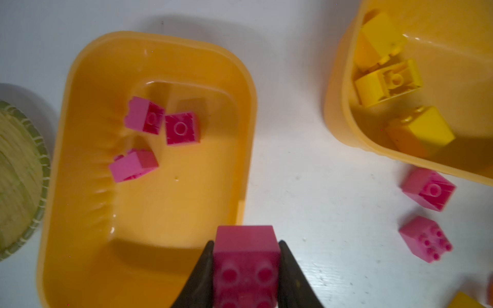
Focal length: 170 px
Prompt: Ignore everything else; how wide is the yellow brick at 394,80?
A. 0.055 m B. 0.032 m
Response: B

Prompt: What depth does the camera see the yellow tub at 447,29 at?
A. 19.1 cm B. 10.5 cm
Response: A

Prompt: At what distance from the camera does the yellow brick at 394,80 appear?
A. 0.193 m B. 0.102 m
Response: A

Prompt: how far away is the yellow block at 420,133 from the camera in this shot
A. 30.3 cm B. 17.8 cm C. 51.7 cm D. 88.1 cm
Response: B

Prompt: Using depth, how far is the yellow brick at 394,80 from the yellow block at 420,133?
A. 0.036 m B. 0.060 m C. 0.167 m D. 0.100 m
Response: B

